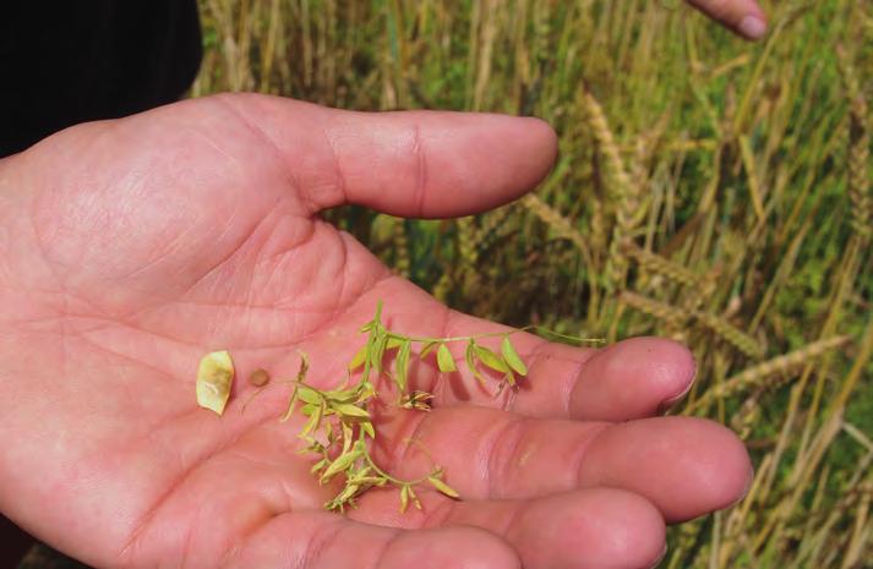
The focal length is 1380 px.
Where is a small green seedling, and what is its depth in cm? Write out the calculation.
Pixel: (353, 401)
Opposite edges: (301, 449), (533, 328)
Apparent span = sqrt((533 - 301)**2 + (449 - 328)**2) = 262 px
Physical span ~ 5.2 cm
Depth = focal length * physical span / apparent span = 1380 * 5.2 / 262 = 27.4 cm
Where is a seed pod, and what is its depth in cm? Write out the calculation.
Pixel: (214, 381)
Opposite edges: (212, 410), (218, 351)
Apparent span = sqrt((218 - 212)**2 + (410 - 351)**2) = 59 px
Physical span ~ 1.2 cm
Depth = focal length * physical span / apparent span = 1380 * 1.2 / 59 = 28.1 cm
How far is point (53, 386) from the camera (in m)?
0.272
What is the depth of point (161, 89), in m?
0.372
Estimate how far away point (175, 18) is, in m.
0.366
